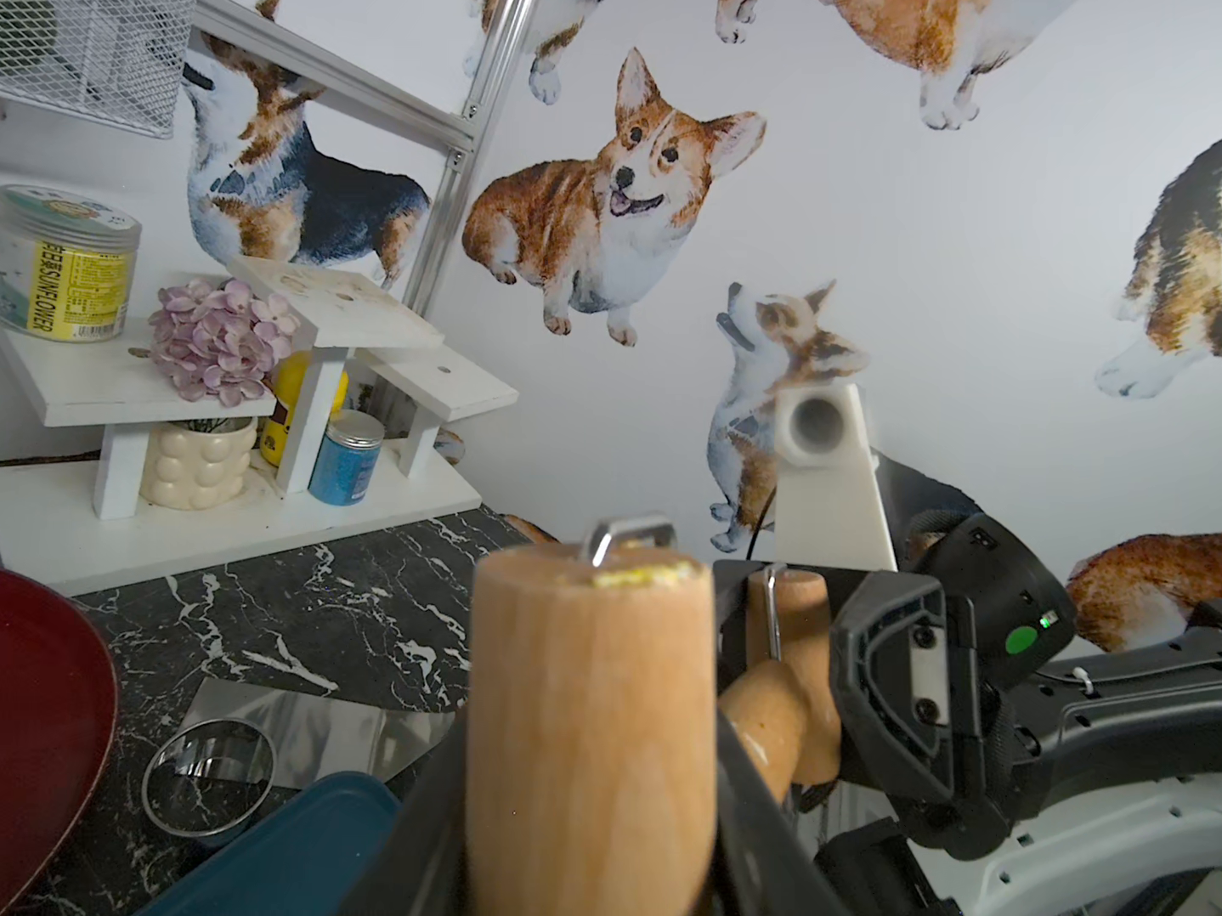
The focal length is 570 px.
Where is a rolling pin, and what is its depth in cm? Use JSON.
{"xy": [591, 811], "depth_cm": 6.0}
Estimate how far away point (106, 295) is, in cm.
44.2
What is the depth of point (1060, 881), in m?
0.063
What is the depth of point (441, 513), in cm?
74.0
